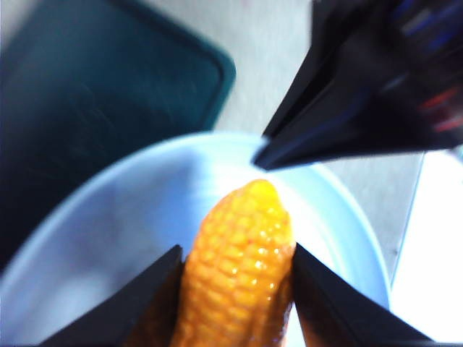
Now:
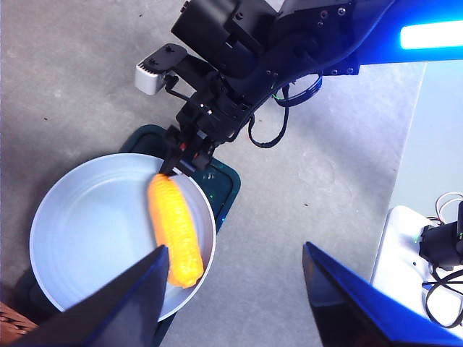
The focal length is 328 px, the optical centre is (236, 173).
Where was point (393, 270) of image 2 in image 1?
[432, 189]
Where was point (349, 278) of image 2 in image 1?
on the gripper
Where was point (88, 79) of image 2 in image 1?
out of view
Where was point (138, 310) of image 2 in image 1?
on the gripper
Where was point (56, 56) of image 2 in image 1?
out of view
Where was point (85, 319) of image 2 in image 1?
on the gripper
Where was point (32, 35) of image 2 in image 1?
out of view
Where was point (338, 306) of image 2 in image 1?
on the gripper
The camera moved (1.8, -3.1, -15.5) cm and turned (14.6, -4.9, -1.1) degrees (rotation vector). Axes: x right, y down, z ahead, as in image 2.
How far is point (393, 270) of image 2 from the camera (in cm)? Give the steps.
In image 1: (432, 189)
Lens distortion: small
With the camera's turn undone = (432, 189) rotated by (-14.6, 4.9, 1.1) degrees = (482, 284)
Shift in x = 482 - 393 = 89 px
Pixels from centre = 482 - 236 = 246 px
Depth = (focal length * move right - pixels from centre * move ahead) / shift = (328 * 1.8 - 246 * (-15.5)) / 89 = (590.4 - (-3813)) / 89 = 4403.4 / 89 = 49.5 cm
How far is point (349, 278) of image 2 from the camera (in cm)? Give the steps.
In image 1: it moves with the camera, so can't triangulate
Depth ~ 9.2 cm
